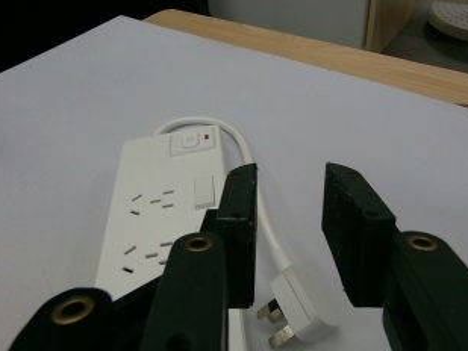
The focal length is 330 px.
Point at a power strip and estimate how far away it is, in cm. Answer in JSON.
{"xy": [170, 174], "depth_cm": 25.1}
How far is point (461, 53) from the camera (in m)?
1.480
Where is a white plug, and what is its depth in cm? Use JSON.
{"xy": [302, 304], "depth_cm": 16.4}
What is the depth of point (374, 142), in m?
0.287
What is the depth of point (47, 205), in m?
0.275
